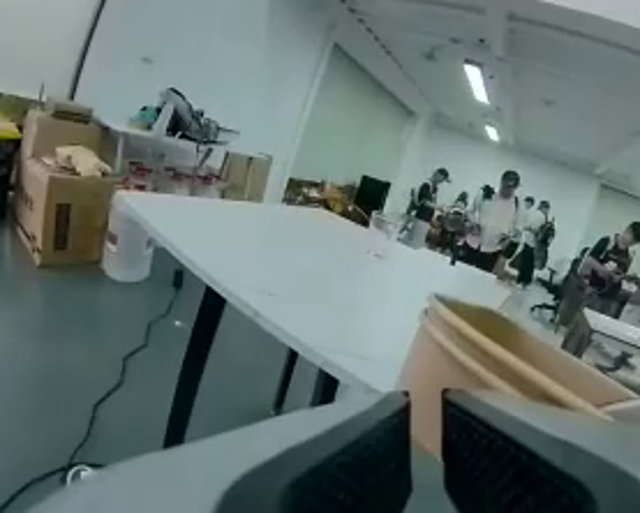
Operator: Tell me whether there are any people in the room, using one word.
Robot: Yes
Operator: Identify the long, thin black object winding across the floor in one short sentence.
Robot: It is a cable.
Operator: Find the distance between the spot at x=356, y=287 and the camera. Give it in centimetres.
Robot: 59.9 centimeters
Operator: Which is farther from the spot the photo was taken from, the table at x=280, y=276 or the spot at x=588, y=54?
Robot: the spot at x=588, y=54
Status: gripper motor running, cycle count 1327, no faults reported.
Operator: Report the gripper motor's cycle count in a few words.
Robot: 1327 cycles
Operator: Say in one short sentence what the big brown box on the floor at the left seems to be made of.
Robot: It seems to be made of cardboard.
